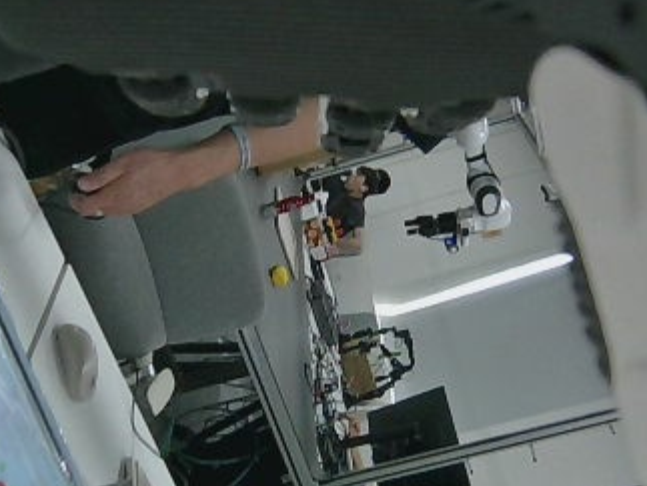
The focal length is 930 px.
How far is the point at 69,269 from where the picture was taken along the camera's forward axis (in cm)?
120.2

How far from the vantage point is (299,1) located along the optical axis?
0.296 ft

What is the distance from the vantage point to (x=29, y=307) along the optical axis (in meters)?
1.05

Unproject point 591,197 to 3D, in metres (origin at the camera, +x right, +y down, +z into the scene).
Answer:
(0.034, -0.006, 0.119)

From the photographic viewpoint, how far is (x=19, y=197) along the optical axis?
3.645 ft

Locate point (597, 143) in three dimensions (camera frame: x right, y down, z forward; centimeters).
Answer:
(3.1, -1.1, 10.8)

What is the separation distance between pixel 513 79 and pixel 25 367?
2.956 ft

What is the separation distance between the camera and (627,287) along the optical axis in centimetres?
13.8

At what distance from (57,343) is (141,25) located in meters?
1.06

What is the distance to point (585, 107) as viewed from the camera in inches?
4.02

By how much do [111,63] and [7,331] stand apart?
865mm

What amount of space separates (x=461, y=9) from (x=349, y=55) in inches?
0.49

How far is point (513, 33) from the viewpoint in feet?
0.31

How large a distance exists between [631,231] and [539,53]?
0.04m

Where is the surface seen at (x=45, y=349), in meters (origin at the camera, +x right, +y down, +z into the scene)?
(-0.326, 0.124, 1.063)

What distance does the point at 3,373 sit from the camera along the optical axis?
0.90 m

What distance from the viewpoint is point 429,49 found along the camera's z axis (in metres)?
0.10
